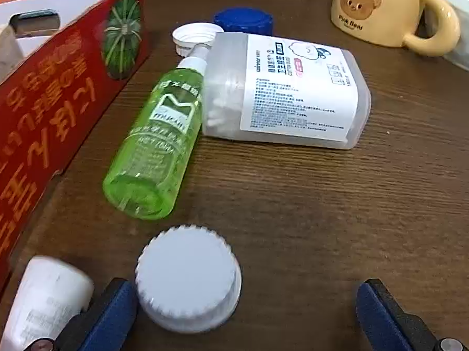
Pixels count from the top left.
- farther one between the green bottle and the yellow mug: yellow mug
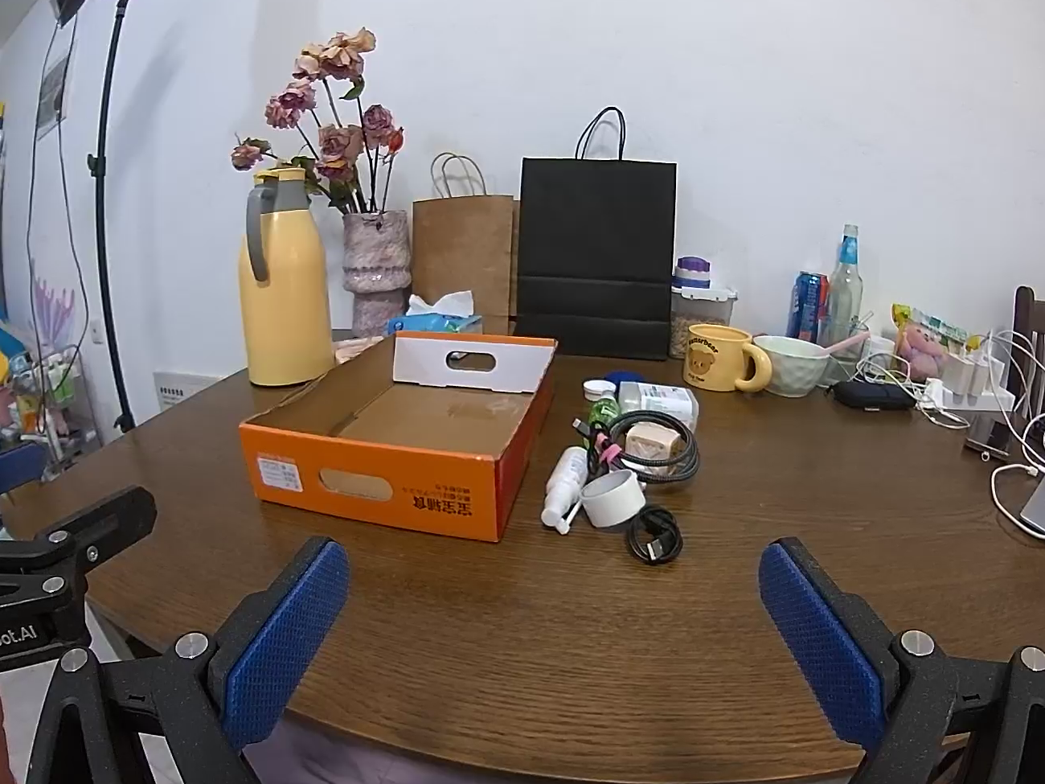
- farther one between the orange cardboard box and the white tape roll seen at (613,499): orange cardboard box
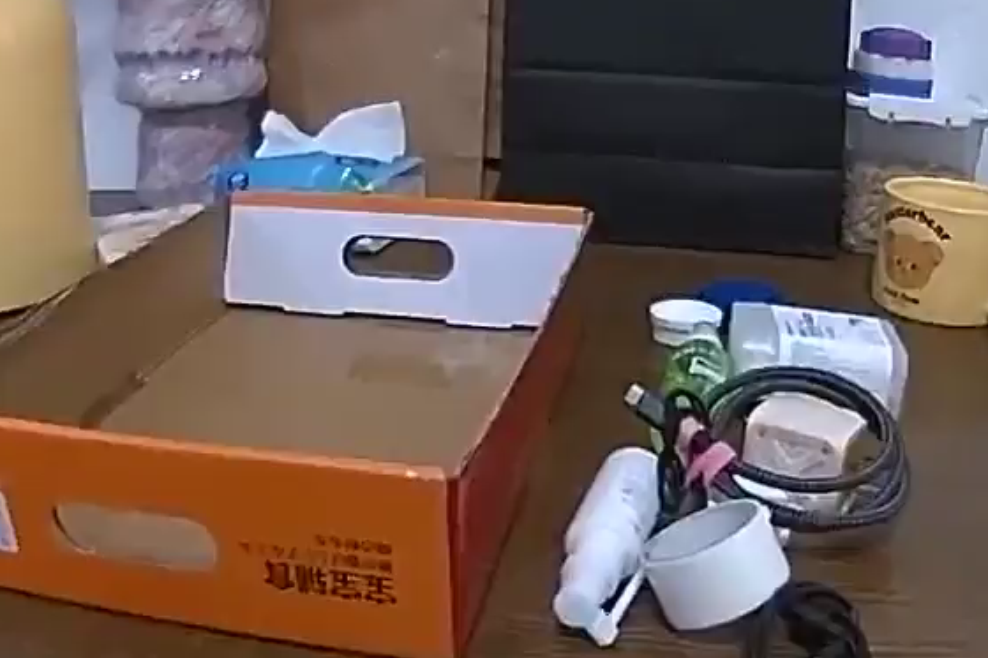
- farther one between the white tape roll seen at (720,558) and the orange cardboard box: orange cardboard box
